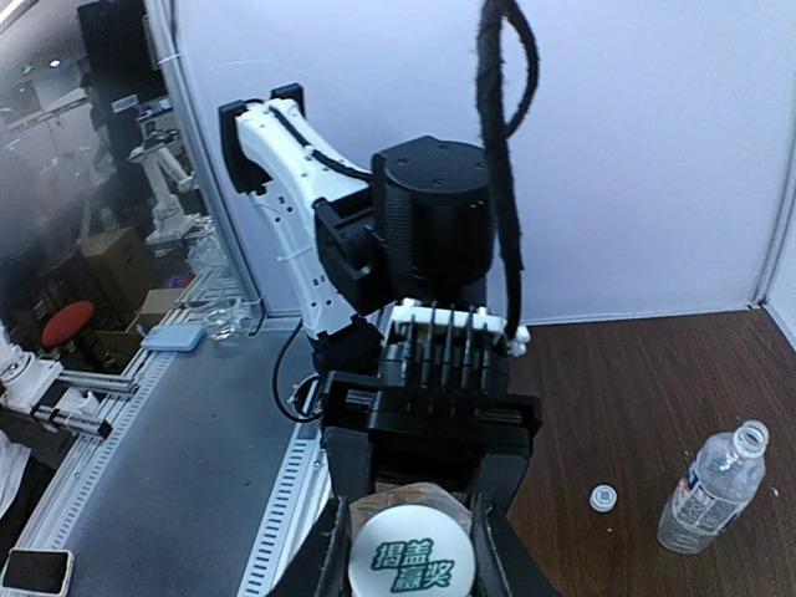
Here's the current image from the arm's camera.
Operator: Forward gap along the gripper's axis between gripper tips and the bottle at (719, 484) (inches)? Just the number.
Robot: 4.5
Operator: Lateral offset, tool tip to the bottle at (719, 484) (inches)?
Robot: right 10.4
Operator: How much up or down, in gripper terms, separates the jaws' aim from the bottle at (719, 484) (inches)?
Robot: down 6.5
Operator: What is the current distance between the fingertips and the white cap at (411, 547) (inches)? Just the number.
Robot: 0.5
